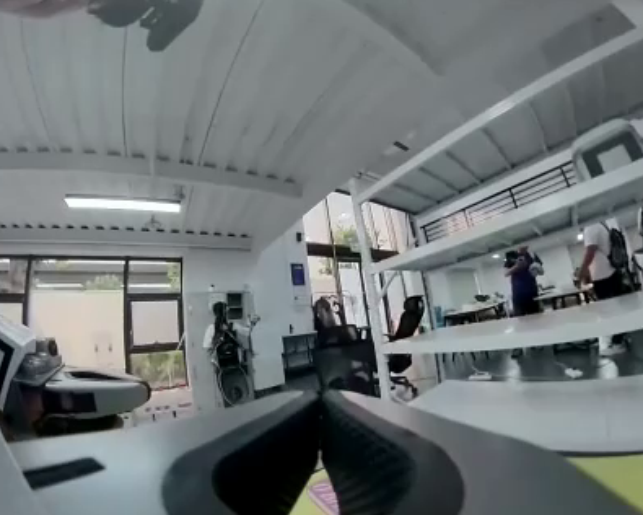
The spot at (269, 259) sits 4.54 metres from the camera.
By my estimate, the spot at (316, 157) is 2.51 metres from the camera.
Relative to the camera, the spot at (371, 152) sits at a depth of 2.25 metres.
The depth of the spot at (438, 152) is 0.98 metres.
Relative to the camera, the spot at (466, 171) sits at a depth of 1.21 metres.
